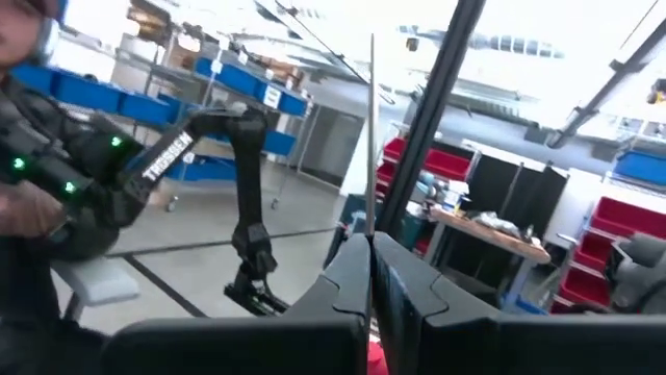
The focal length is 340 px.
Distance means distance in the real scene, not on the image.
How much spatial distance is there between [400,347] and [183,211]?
12.998 ft

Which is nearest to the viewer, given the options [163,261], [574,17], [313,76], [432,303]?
[432,303]

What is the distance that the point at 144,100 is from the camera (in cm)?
285.3

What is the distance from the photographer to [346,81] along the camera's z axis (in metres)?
5.038

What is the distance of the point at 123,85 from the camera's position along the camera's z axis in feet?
10.281

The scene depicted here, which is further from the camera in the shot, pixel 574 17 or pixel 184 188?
pixel 184 188

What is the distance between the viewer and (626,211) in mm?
3005

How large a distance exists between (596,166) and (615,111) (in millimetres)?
752

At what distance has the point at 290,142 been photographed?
468.8cm

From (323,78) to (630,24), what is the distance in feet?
11.465

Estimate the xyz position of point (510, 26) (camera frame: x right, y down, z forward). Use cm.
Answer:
(182.7, -170.4, 347.0)

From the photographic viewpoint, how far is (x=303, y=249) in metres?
3.574

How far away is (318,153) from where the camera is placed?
5222 millimetres

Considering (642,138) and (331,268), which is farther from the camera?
(642,138)

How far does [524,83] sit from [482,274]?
2490 mm

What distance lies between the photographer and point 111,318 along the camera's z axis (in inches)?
71.50

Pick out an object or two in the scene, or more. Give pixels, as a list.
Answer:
- thin silver blade-like strip (372,135)

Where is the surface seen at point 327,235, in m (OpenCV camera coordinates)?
(-0.098, 0.583, 4.318)
